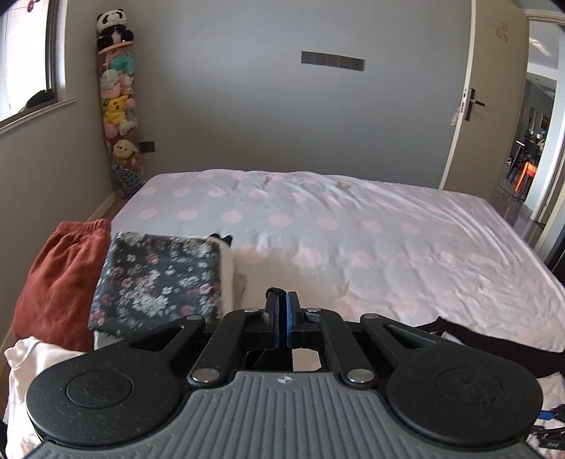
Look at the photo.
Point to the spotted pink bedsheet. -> 353,240
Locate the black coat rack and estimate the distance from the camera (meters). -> no black coat rack visible
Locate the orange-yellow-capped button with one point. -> not in this picture
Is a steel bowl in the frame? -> no
